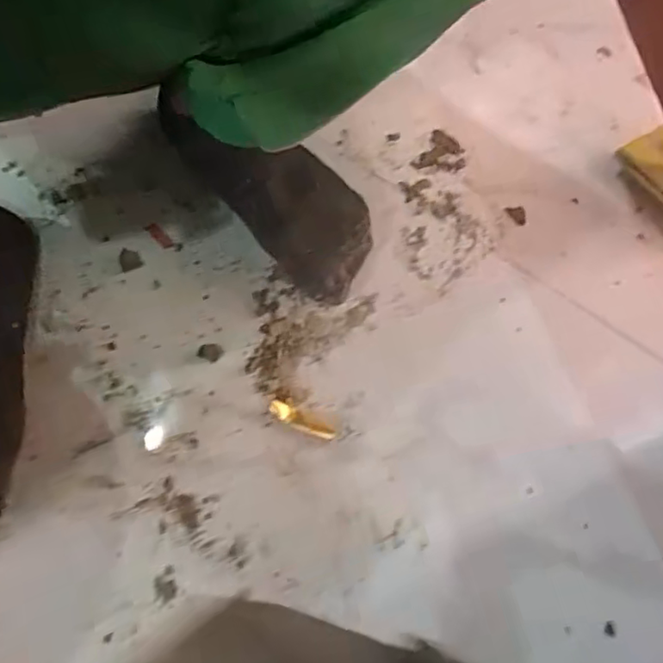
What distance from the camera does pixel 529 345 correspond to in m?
0.492

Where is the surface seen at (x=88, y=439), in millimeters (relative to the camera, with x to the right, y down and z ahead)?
(-184, 78, 478)

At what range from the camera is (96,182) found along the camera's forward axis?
0.571 meters

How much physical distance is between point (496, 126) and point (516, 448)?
0.327 meters

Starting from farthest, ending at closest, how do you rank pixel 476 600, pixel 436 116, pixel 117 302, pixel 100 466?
pixel 436 116, pixel 117 302, pixel 100 466, pixel 476 600

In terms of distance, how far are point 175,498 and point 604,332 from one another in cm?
36.7

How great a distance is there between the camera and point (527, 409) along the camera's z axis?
1.546 ft

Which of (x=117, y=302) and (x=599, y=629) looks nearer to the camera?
(x=599, y=629)

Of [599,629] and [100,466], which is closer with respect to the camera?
[599,629]

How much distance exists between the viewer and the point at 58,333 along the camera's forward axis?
20.22 inches

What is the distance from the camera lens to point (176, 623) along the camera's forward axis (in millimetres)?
432

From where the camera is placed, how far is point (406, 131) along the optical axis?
58.4cm

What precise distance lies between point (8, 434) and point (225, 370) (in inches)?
6.17

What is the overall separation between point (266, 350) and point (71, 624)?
0.741 feet

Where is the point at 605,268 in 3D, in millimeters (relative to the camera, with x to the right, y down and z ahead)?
(246, -59, 517)

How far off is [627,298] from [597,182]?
0.125 meters

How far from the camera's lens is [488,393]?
18.82 inches

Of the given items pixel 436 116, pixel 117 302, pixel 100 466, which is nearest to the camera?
pixel 100 466

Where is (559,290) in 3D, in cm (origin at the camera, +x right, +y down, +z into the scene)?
(20.1, -3.9, 51.1)

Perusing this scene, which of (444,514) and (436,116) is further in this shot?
(436,116)

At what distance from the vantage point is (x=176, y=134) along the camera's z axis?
1.857 ft

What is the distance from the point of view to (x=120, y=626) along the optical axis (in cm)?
43.0

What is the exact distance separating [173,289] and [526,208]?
331 mm
